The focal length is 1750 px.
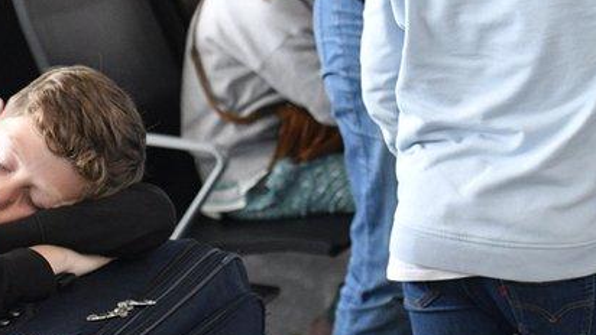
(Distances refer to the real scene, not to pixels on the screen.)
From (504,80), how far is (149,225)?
52 centimetres

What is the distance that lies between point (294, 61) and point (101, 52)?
0.43 metres

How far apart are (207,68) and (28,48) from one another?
1.31 ft

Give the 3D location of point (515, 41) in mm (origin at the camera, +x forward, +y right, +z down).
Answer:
(2269, 284, -165)

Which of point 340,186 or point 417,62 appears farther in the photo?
point 340,186

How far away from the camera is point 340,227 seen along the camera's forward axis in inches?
138

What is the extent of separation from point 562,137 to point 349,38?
0.77 meters

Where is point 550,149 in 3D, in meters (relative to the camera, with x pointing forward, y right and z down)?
(2.26, 0.33, -0.02)

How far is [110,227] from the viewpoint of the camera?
2362mm

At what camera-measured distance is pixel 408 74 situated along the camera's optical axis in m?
2.37

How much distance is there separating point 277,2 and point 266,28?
0.06 meters

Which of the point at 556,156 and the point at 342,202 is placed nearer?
the point at 556,156

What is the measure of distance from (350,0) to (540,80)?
0.74m

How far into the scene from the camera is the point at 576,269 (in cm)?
230

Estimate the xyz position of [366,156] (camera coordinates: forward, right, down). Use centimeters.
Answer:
(295, 12, -2)

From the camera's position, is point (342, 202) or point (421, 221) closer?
point (421, 221)

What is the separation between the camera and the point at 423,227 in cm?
235

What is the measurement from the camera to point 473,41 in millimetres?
2310

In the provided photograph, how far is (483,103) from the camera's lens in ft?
7.56

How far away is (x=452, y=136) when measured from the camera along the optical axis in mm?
2348

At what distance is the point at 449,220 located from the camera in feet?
7.63
